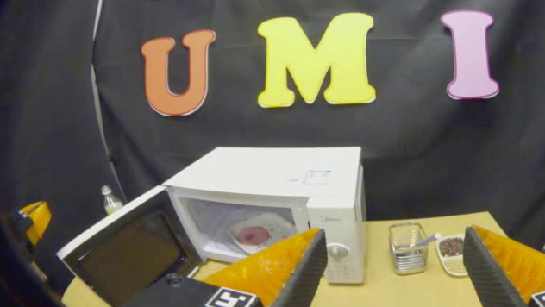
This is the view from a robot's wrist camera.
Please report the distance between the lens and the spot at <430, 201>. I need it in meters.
approx. 0.759 m
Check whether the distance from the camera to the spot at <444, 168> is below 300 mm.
no
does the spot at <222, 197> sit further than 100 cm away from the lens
no
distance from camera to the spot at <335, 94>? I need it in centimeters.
approx. 75.5 cm
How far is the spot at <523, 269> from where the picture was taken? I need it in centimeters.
approx. 6.4 cm
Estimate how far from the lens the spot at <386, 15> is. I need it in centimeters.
approx. 62.9 cm
